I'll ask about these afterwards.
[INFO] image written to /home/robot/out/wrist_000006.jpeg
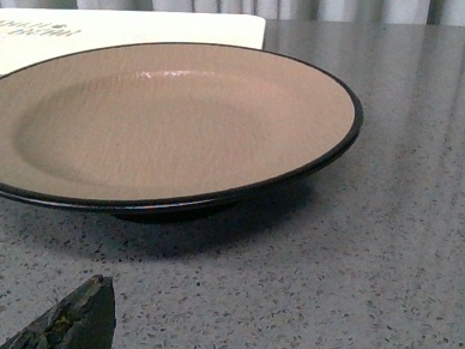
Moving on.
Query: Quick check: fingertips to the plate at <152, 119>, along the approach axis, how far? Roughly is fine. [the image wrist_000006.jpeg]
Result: About 8 in
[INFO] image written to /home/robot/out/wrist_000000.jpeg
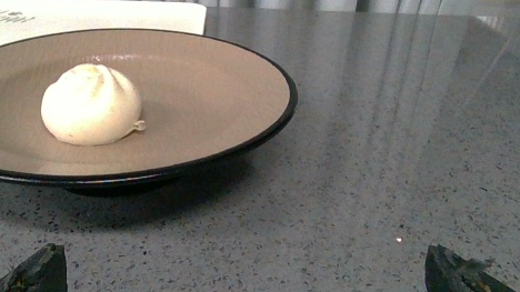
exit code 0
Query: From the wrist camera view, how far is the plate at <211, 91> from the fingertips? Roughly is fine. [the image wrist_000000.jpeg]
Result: About 9 in
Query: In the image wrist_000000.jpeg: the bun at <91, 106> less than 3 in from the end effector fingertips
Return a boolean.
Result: False
